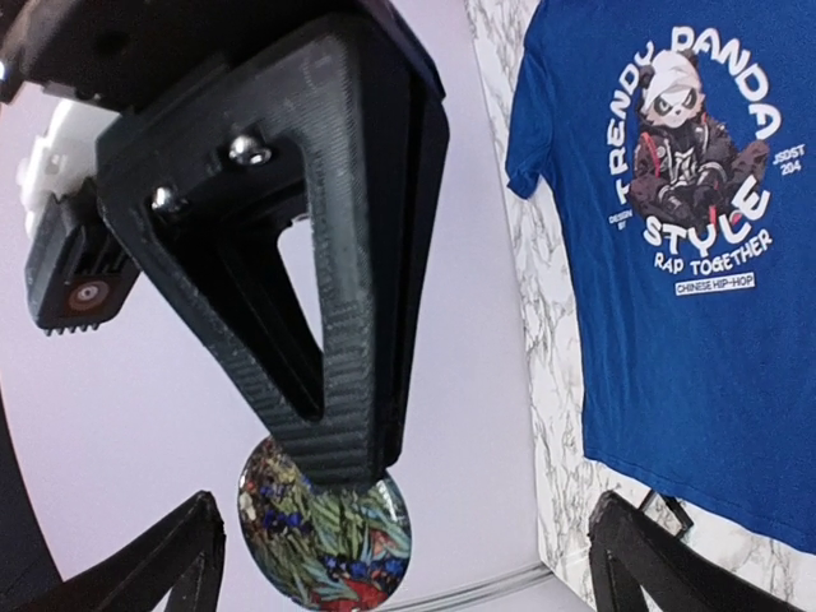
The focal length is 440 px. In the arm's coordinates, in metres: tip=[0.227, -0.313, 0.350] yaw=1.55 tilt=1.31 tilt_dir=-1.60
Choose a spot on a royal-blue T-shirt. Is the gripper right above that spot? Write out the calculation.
Royal-blue T-shirt: at (664, 115)
Going straight down, the gripper lands at: (405, 524)
Gap right in the picture ≈ -0.248 m (measured in the arm's xy plane; from this camera angle, the point appears right of the landing spot)
Gap up in the picture ≈ 0.108 m
Picture right, in the arm's axes = (cos(yaw), sin(yaw)) = (cos(1.55), sin(1.55)) = (0.021, 1.000)
Picture up, in the arm's axes = (-sin(yaw), cos(yaw)) = (-1.000, 0.021)
Move = gap right * picture right + gap up * picture up = -0.248 * (0.021, 1.000) + 0.108 * (-1.000, 0.021) = (-0.113, -0.246) m
Goal = tip + move = (0.227, -0.313) + (-0.113, -0.246) = (0.114, -0.559) m
Length of the move = sqrt((-0.113)^2 + (-0.246)^2) = 0.271 m
Lined up (within 0.02 m)? 0.271 >= 0.02, so no
